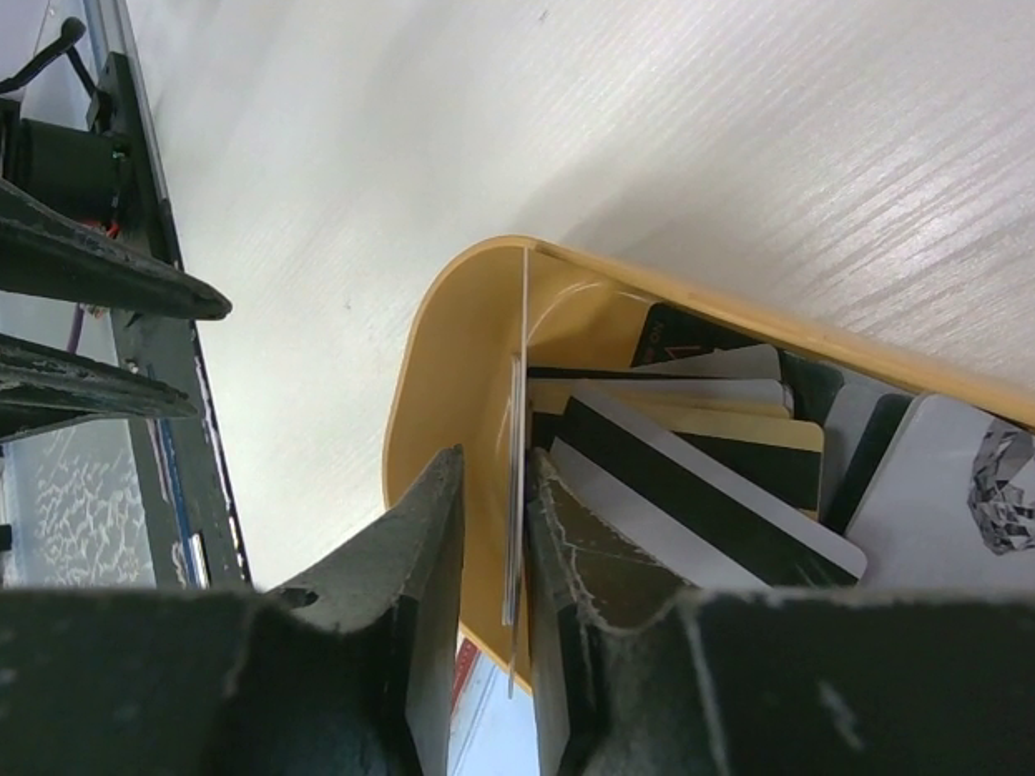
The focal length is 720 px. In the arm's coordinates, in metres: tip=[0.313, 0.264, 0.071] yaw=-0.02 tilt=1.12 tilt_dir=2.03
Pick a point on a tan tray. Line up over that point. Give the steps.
Tan tray: pixel (592, 293)
Going straight down, the gripper lands at: (625, 449)
Offset right in the picture ≈ -0.016 m
Offset up in the picture ≈ 0.043 m
Picture right, in the arm's axes = (cos(yaw), sin(yaw)) = (cos(-0.02), sin(-0.02)) = (1.000, -0.020)
Picture up, in the arm's axes = (-sin(yaw), cos(yaw)) = (0.020, 1.000)
Move = offset right × picture right + offset up × picture up = -0.016 × (1.000, -0.020) + 0.043 × (0.020, 1.000) = (-0.015, 0.043) m
Target = tip + move = (0.313, 0.264) + (-0.015, 0.043) = (0.298, 0.307) m
Length of the move = √((-0.015)² + 0.043²) = 0.046 m
Lined up before moving (within 0.02 m)? 0.046 ≥ 0.02, so no
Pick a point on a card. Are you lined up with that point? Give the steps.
Card: pixel (987, 514)
Going straight down, the gripper lands at: (625, 449)
Offset right in the picture ≈ 0.079 m
Offset up in the picture ≈ -0.009 m
Picture right, in the arm's axes = (cos(yaw), sin(yaw)) = (cos(-0.02), sin(-0.02)) = (1.000, -0.020)
Picture up, in the arm's axes = (-sin(yaw), cos(yaw)) = (0.020, 1.000)
Move = offset right × picture right + offset up × picture up = 0.079 × (1.000, -0.020) + (-0.009) × (0.020, 1.000) = (0.079, -0.011) m
Target = tip + move = (0.313, 0.264) + (0.079, -0.011) = (0.392, 0.253) m
Length of the move = √(0.079² + (-0.011)²) = 0.080 m
Lined up (within 0.02 m)? 0.080 ≥ 0.02, so no
